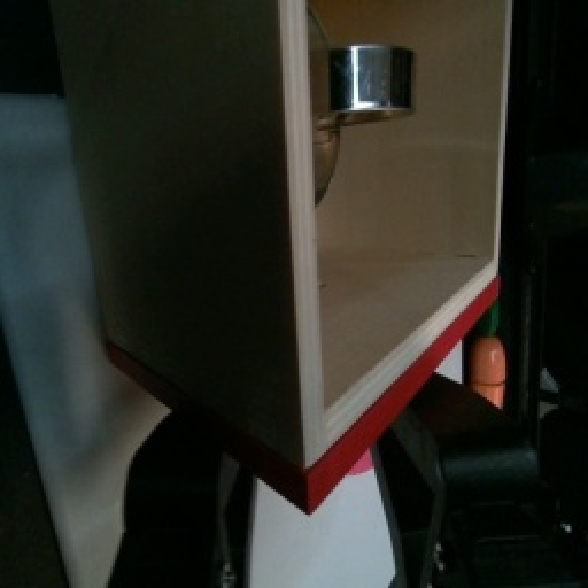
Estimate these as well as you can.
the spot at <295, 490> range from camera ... 6.5 centimeters
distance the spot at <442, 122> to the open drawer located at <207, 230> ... 8.7 centimeters
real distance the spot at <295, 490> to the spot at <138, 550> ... 3.2 centimeters
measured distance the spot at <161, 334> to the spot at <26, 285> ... 4.6 centimeters
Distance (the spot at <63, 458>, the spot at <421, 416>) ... 10.7 centimeters
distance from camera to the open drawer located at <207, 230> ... 6.8 centimeters
